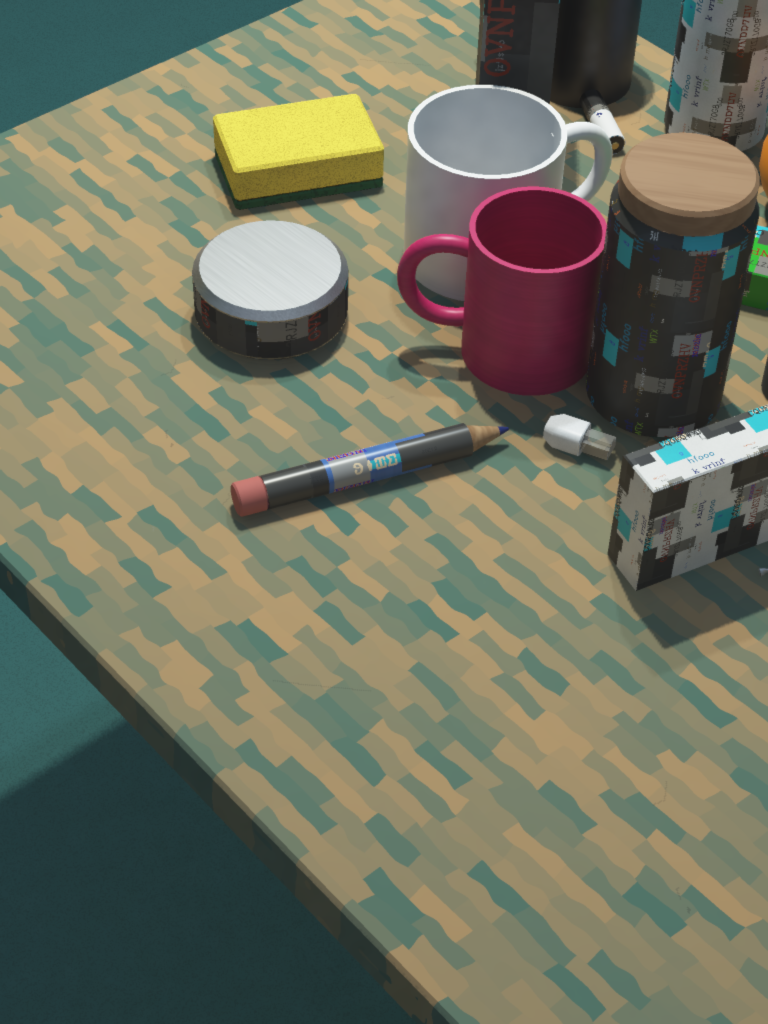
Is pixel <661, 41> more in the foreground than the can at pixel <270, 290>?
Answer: No
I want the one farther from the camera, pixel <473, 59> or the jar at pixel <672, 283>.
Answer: pixel <473, 59>
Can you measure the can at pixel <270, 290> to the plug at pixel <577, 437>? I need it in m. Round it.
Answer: 0.18
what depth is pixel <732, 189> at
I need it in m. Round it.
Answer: 0.91
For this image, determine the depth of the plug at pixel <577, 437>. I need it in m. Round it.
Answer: 0.98
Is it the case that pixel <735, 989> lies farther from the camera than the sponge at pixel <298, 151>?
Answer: No
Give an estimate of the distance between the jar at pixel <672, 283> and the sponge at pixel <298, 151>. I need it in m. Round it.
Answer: 0.29
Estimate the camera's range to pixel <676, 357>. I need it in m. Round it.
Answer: 0.95
